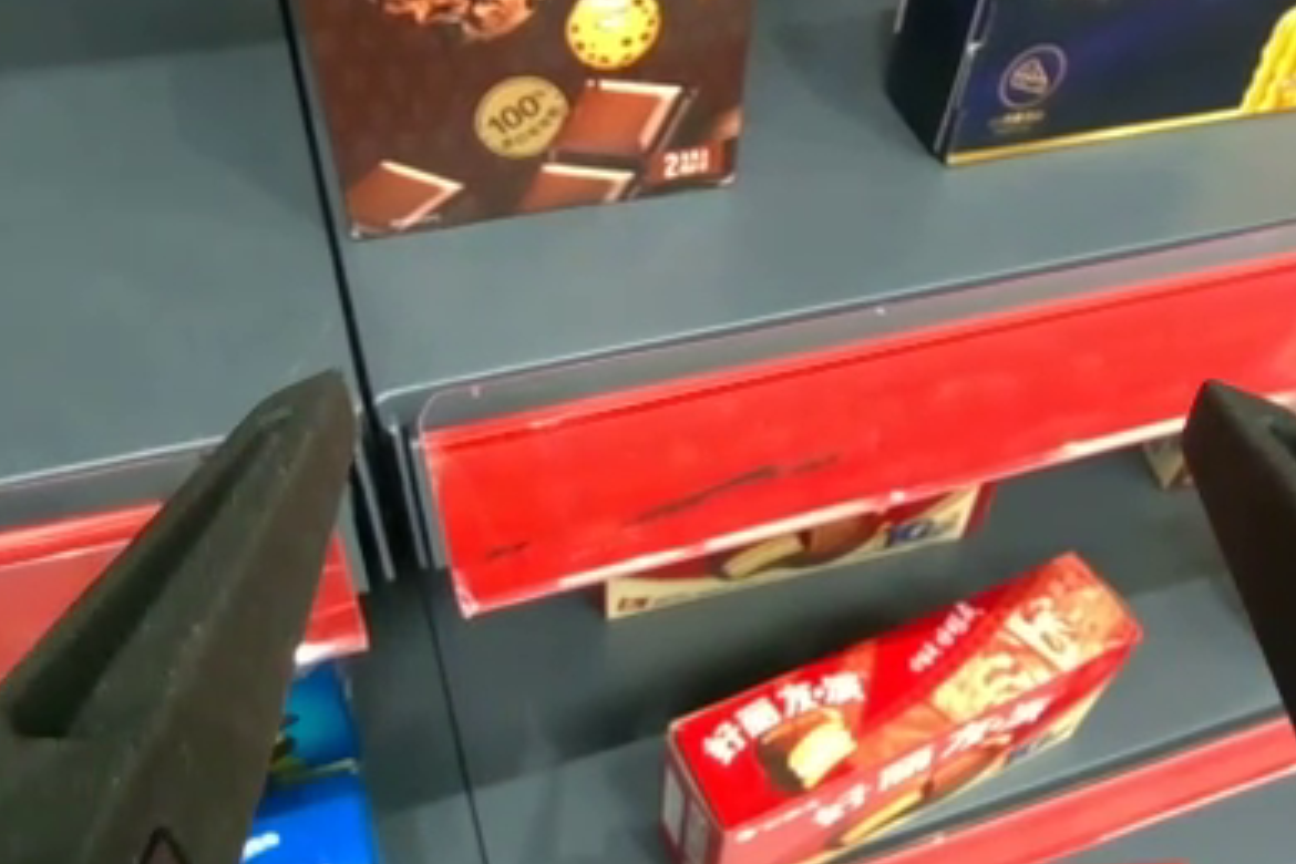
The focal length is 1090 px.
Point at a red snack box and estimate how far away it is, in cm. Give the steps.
Pixel: (812, 759)
Edge pixels: (667, 830), (1138, 630)
Apparent size = √((1138 - 667)² + (830 - 630)²) = 512 px
Real size ≈ 23.8 cm
Depth = focal length · real size / apparent size = 1090 · 23.8 / 512 = 50.7 cm
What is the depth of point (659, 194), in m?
0.229
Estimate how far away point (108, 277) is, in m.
0.211
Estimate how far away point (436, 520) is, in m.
0.199
